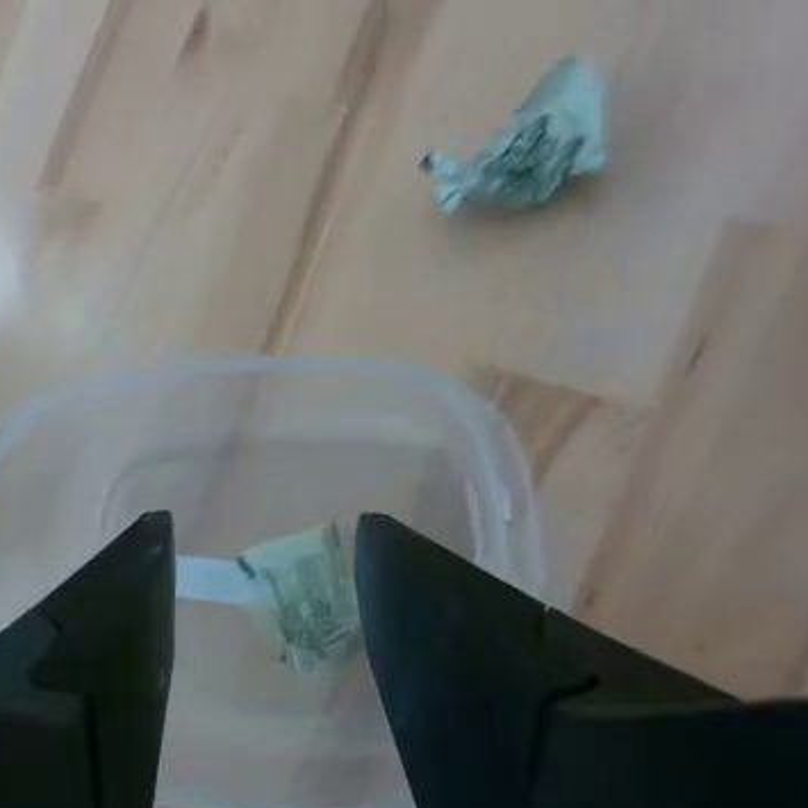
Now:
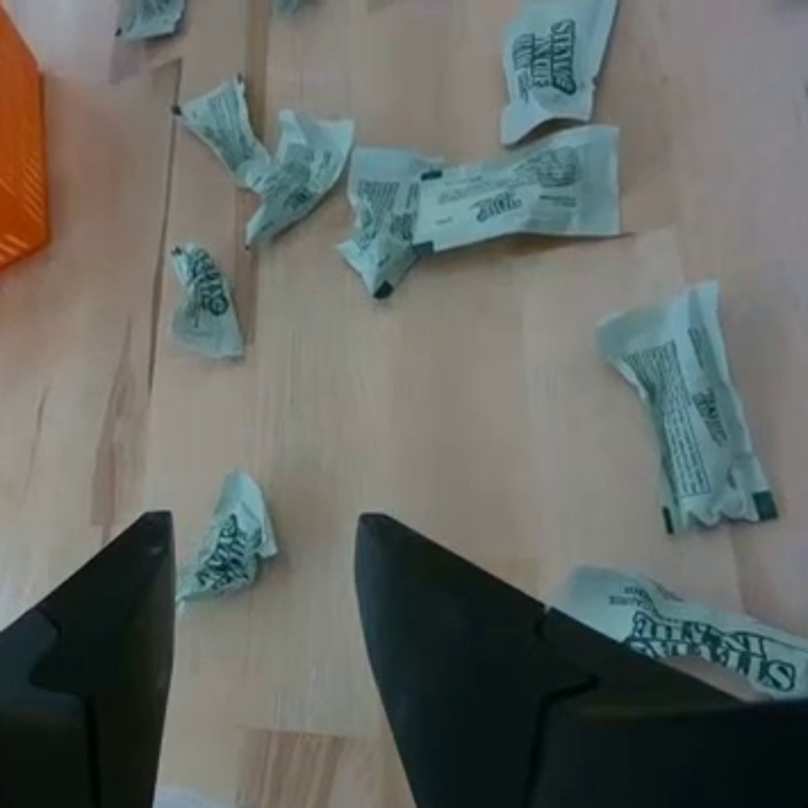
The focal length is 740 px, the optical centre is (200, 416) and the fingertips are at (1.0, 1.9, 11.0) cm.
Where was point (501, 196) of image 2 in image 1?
out of view
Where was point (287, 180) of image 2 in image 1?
out of view
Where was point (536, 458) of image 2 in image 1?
out of view
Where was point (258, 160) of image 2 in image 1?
out of view
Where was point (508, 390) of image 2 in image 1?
out of view
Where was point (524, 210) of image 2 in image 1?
out of view
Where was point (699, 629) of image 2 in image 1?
out of view
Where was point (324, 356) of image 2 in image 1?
out of view
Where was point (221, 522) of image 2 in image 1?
[526, 122]
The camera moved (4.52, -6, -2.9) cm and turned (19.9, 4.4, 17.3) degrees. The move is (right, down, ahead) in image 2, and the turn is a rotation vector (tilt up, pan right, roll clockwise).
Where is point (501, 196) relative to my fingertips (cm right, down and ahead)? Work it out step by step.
Match in image 1: out of view, so can't triangulate
Depth ≈ 22.2 cm
Right of the camera = (x - centre x) * depth / focal length = (501 - 200) * 22.2 / 740 = 9.0 cm
Down from the camera = (y - centre y) * depth / focal length = (196 - 416) * 22.2 / 740 = -6.6 cm
Offset = (right, down, depth) - fingertips = (9.0, -6.6, 22.2) - (1.0, 1.9, 11.0) = (8.0, -8.5, 11.2) cm
Is that point where the fingertips would close? no
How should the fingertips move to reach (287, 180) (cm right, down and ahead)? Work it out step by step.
Match in image 1: out of view, so can't triangulate
Depth ≈ 27.1 cm
Right of the camera = (x - centre x) * depth / focal length = (287 - 200) * 27.1 / 740 = 3.2 cm
Down from the camera = (y - centre y) * depth / focal length = (180 - 416) * 27.1 / 740 = -8.6 cm
Offset = (right, down, depth) - fingertips = (3.2, -8.6, 27.1) - (1.0, 1.9, 11.0) = (2.2, -10.5, 16.1) cm
Is that point where the fingertips would close? no
